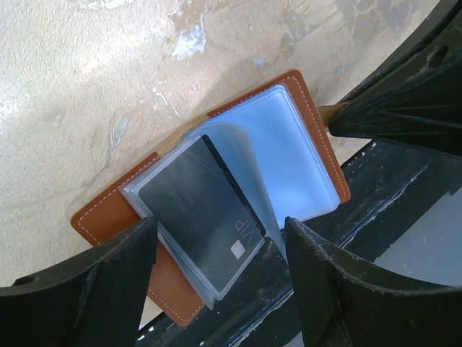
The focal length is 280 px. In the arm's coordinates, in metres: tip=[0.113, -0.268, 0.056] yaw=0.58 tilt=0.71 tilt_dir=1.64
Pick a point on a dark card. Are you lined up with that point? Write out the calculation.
Dark card: at (195, 196)
Where the gripper would land, going straight down: (206, 208)
Error right in the picture ≈ -0.007 m
Error up in the picture ≈ 0.008 m
Picture right, in the arm's axes = (cos(yaw), sin(yaw)) = (cos(0.58), sin(0.58)) = (0.836, 0.548)
Picture up, in the arm's axes = (-sin(yaw), cos(yaw)) = (-0.548, 0.836)
Move = error right × picture right + error up × picture up = -0.007 × (0.836, 0.548) + 0.008 × (-0.548, 0.836) = (-0.010, 0.003) m
Target = tip + move = (0.113, -0.268) + (-0.010, 0.003) = (0.103, -0.265) m
Length of the move = √((-0.010)² + 0.003²) = 0.010 m
Lined up (within 0.02 m)? 0.010 < 0.02, so yes
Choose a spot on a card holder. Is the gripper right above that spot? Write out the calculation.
Card holder: at (108, 215)
Where the gripper would land, going straight down: (206, 208)
Error right in the picture ≈ -0.054 m
Error up in the picture ≈ 0.004 m
Picture right, in the arm's axes = (cos(yaw), sin(yaw)) = (cos(0.58), sin(0.58)) = (0.836, 0.548)
Picture up, in the arm's axes = (-sin(yaw), cos(yaw)) = (-0.548, 0.836)
Move = error right × picture right + error up × picture up = -0.054 × (0.836, 0.548) + 0.004 × (-0.548, 0.836) = (-0.047, -0.026) m
Target = tip + move = (0.113, -0.268) + (-0.047, -0.026) = (0.066, -0.294) m
Length of the move = √((-0.047)² + (-0.026)²) = 0.054 m
Lined up (within 0.02 m)? 0.054 ≥ 0.02, so no
